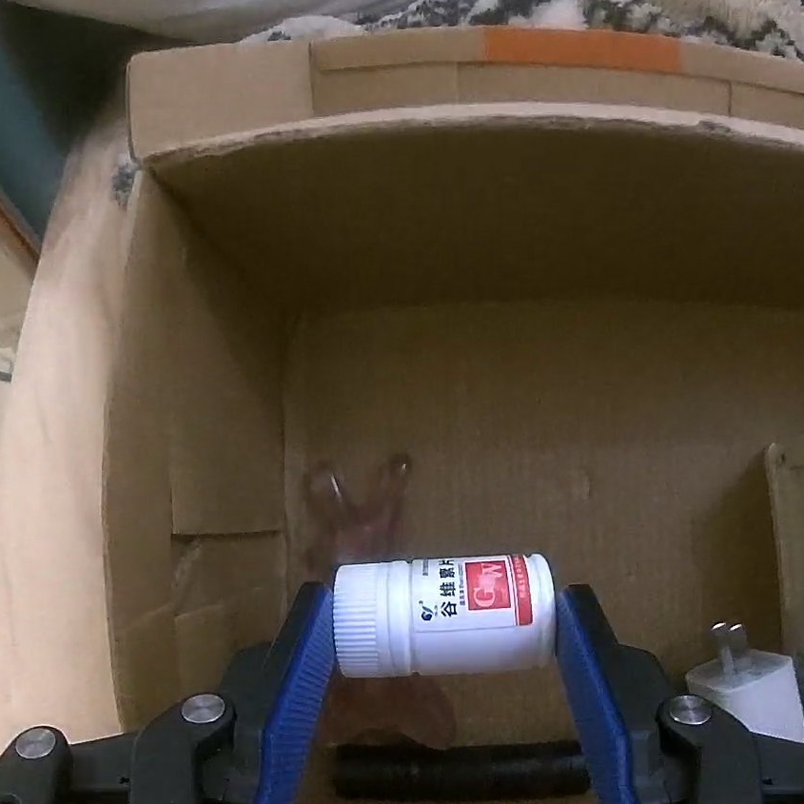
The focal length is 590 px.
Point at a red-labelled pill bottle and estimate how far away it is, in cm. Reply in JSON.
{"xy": [441, 616], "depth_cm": 11.7}
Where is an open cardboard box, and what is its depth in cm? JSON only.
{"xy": [603, 196], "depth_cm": 13.1}
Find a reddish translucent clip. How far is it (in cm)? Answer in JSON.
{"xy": [362, 518], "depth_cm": 20.0}
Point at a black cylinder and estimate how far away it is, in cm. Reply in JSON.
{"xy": [460, 768], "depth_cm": 17.5}
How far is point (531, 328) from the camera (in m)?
0.205
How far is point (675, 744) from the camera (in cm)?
7.2
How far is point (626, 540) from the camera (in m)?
0.195
